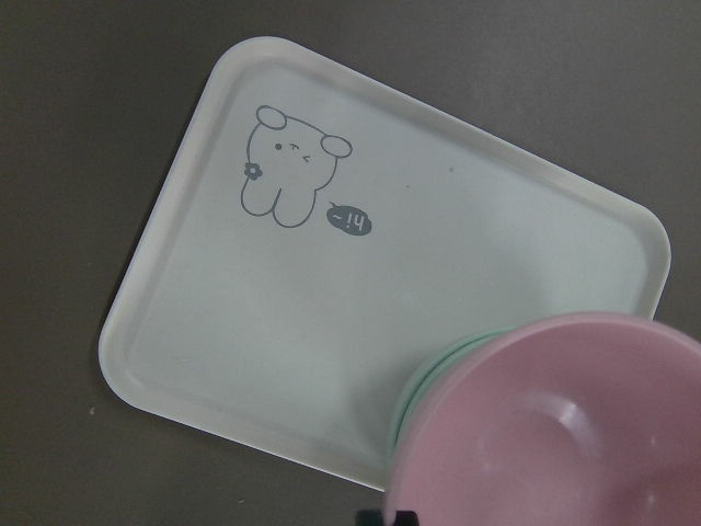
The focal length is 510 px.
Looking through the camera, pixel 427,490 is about 0.200 m away.
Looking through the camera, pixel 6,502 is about 0.275 m away.
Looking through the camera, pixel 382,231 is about 0.309 m away.
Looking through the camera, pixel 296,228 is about 0.300 m away.
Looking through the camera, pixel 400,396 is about 0.309 m away.
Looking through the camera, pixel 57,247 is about 0.280 m away.
